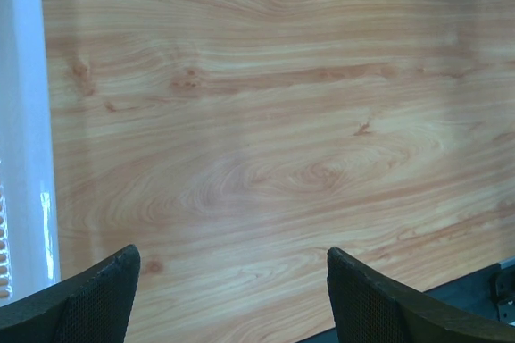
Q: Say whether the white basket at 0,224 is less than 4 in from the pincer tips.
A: no
